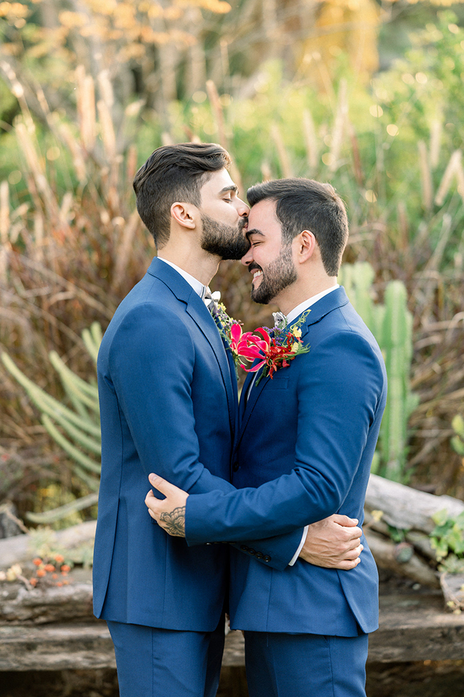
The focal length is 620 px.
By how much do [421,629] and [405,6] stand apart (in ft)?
34.7

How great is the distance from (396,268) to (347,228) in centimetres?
285

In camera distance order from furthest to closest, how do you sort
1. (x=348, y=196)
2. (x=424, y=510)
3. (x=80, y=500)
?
(x=348, y=196), (x=80, y=500), (x=424, y=510)

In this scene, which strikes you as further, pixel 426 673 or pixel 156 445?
pixel 426 673

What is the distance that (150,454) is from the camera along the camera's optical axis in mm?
1774

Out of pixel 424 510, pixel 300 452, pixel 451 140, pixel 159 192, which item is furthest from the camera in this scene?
pixel 451 140

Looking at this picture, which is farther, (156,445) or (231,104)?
(231,104)

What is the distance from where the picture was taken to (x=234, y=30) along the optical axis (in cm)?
1027

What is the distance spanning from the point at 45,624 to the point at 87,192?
124 inches

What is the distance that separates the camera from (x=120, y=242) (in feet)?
14.6

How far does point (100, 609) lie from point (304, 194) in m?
1.48

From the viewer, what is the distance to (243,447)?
6.75ft

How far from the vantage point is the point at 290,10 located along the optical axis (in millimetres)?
10094

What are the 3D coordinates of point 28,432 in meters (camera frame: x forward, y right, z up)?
(4.74, -1.55, -0.64)

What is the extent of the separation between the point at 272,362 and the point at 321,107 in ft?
22.9

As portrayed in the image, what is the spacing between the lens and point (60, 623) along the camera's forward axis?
10.8 ft

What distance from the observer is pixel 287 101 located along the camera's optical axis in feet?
26.3

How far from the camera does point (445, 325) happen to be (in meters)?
4.55

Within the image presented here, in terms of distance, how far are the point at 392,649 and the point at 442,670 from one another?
708 millimetres

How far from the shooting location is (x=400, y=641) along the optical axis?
10.1ft

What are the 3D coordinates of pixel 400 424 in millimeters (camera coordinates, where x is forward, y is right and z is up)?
(3949, 1069, -485)

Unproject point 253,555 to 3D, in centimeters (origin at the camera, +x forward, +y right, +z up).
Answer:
(185, 7, -62)

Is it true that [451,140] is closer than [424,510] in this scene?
No
